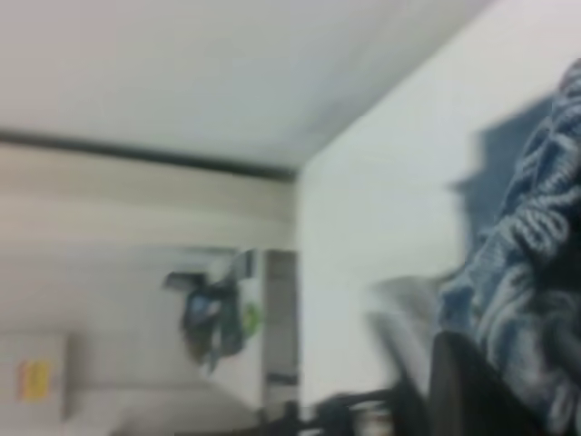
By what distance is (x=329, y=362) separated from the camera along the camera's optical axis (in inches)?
33.13

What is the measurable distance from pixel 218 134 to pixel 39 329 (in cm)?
245.9

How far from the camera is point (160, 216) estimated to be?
3.318ft

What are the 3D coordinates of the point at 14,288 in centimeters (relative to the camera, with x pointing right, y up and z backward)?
(-144.6, -34.7, -297.0)

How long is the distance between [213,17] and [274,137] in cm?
38.5

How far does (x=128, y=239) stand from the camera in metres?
1.021

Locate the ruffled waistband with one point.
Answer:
[531, 263]

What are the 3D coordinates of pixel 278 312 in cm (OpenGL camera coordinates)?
(-2.5, -29.8, -185.3)

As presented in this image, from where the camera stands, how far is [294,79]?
2.398 feet

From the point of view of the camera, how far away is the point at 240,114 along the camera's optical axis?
854mm

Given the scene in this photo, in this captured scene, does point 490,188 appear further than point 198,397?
No

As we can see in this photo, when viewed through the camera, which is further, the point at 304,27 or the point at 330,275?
the point at 330,275

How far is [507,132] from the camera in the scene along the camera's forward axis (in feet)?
1.548

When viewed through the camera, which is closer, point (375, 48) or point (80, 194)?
point (375, 48)

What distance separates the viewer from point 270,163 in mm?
1101

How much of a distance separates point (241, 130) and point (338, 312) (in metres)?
0.340

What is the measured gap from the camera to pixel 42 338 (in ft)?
9.717

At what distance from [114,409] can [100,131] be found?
2443mm
